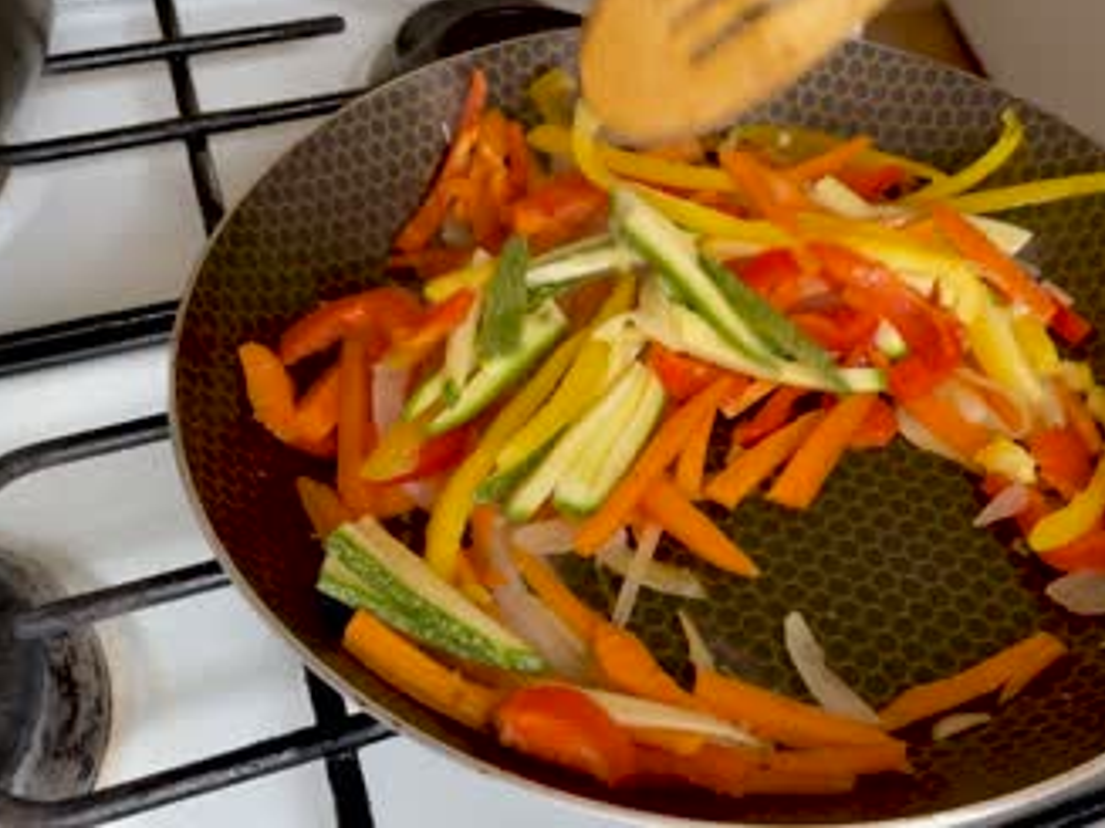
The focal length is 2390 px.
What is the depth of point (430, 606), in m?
0.564
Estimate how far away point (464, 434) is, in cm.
62.7
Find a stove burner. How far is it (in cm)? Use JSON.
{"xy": [464, 28], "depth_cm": 71.4}
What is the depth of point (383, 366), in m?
0.629
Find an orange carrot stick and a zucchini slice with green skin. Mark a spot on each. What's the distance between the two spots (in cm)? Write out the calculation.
Orange carrot stick: pixel (778, 714), depth ≈ 56.8 cm
Zucchini slice with green skin: pixel (413, 599), depth ≈ 56.1 cm
Offset in the image plane ≈ 9.1 cm
Depth offset = 56.8 - 56.1 = 0.7 cm
Total distance = sqrt(offset in the image plane^2 + depth offset^2) = sqrt(9.1^2 + 0.7^2) = 9.1 cm
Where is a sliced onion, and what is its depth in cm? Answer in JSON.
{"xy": [670, 718], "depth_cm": 55.3}
